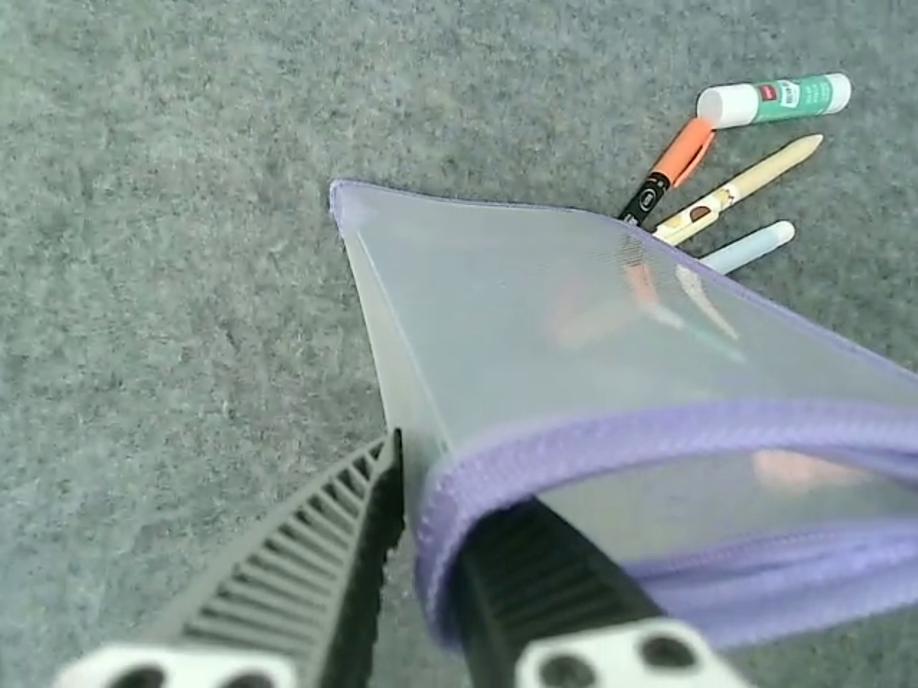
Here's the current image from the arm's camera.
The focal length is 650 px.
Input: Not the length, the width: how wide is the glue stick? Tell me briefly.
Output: The real-world width of the glue stick is close to 1.8cm.
